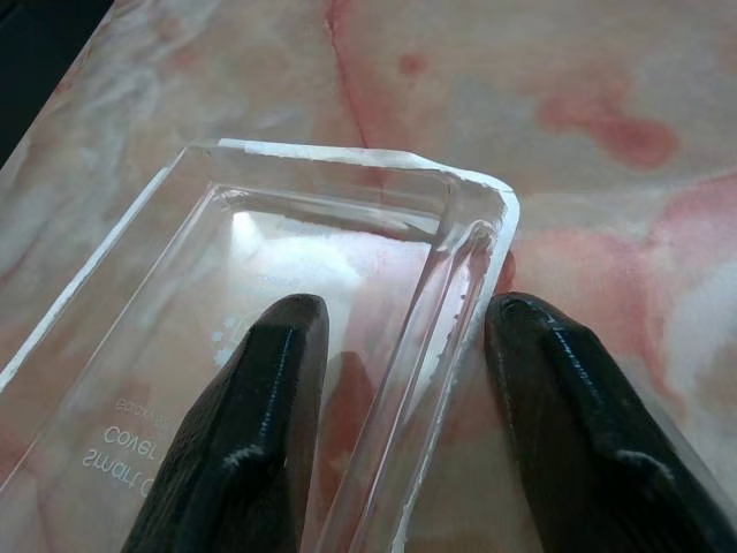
[INFO] depth at the tray at pixel (287, 229): 6.0 in.
[INFO] the surface at (291, 73) camera range: 7.6 in.
[INFO] depth at the surface at (32, 498): 4.5 in.
[INFO] the surface at (468, 515) z distance from camera: 3.5 in.
